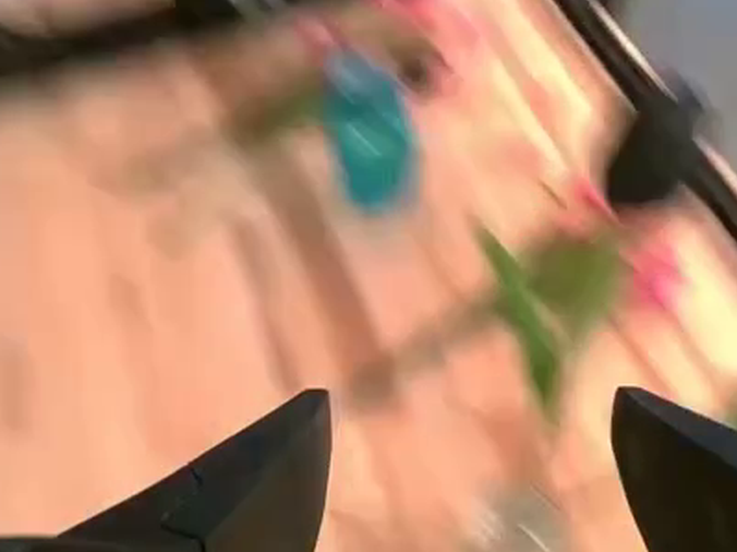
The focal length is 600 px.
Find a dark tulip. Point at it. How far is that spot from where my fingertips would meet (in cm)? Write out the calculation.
Where the fingertips would meet: pixel (482, 414), depth ≈ 10.9 cm
Dark tulip: pixel (656, 152), depth ≈ 56.0 cm
Ahead = object depth - fingertip depth = 56.0 - 10.9 = 45.1 cm
Right of the fingertips ≈ 20.6 cm
Down from the fingertips ≈ -16.8 cm
Total distance = sqrt(ahead^2 + right^2 + down^2) = sqrt(45.1^2 + 20.6^2 + (-16.8)^2) = 52.4 cm
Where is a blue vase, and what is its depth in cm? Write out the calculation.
Location: (368, 126)
Opposite edges: (330, 139), (406, 118)
Size in the image = sqrt((406 - 330)^2 + (139 - 118)^2) = 79 px
True size ≈ 6.0 cm
Distance from the camera = focal length * true size / size in the image = 600 * 6.0 / 79 = 45.6 cm
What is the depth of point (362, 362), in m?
0.482
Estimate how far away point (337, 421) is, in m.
0.461
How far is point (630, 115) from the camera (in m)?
0.588
